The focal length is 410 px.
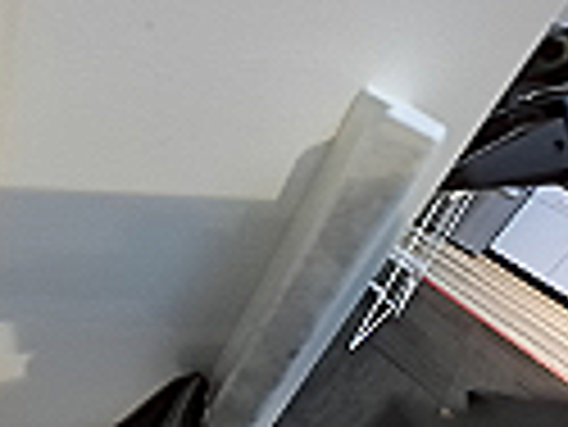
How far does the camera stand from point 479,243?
373.9 cm

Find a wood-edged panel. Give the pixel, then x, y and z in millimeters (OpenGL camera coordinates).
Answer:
(529,329), at (1712, -813, -2936)

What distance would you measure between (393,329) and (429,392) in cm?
38.3

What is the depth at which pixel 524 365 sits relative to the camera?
2453mm

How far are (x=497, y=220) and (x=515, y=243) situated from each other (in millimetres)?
723

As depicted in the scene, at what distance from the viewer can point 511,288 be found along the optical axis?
3.52 m

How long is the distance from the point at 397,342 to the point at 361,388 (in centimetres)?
47.7

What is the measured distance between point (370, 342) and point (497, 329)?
1241 mm

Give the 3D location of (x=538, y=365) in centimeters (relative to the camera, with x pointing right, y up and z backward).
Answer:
(153.5, -92.3, -253.4)

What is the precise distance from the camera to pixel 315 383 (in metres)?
1.55

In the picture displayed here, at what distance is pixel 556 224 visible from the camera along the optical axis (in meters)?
3.95

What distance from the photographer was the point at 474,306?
285.6cm

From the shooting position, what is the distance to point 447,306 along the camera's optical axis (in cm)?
266.0

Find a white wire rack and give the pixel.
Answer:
(406,274)

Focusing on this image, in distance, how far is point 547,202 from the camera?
13.233 ft

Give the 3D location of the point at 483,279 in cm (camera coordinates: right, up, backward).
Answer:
(162.5, -54.0, -341.7)
